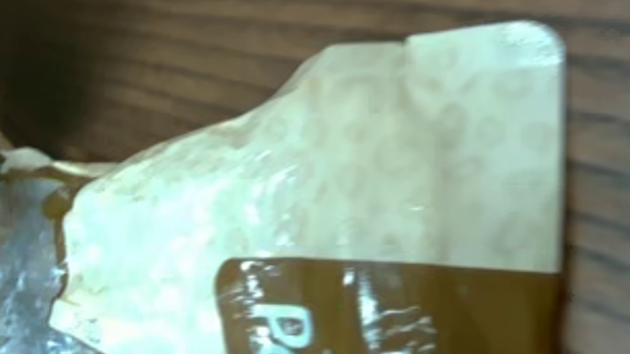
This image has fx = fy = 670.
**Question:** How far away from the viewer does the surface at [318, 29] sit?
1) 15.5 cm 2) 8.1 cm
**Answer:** 1

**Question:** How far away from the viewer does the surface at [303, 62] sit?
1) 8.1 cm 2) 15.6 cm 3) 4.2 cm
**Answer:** 2

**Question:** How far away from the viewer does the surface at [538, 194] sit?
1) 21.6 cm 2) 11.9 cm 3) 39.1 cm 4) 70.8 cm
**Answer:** 2

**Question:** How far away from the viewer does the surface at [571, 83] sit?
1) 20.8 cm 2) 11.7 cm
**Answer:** 2

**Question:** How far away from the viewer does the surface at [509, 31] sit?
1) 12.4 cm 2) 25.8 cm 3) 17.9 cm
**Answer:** 1

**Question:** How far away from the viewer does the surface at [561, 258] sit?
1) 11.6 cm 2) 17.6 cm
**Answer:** 1

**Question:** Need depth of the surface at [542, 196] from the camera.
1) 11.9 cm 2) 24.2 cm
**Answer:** 1

